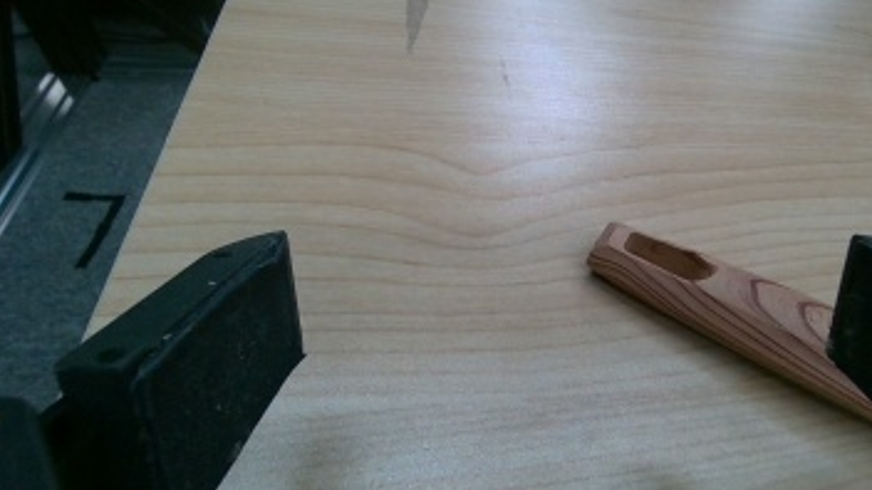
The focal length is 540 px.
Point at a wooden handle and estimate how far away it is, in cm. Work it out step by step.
Pixel: (727, 310)
Endpoints: (740, 352), (776, 282)
Span in pixels = sqrt((776 - 740)^2 + (352 - 282)^2) = 79 px
True span ≈ 2.0 cm
Distance from the camera = focal length * true span / span in pixels = 540 * 2.0 / 79 = 13.7 cm
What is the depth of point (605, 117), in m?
0.191
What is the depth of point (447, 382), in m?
0.121
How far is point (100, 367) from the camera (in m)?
0.052
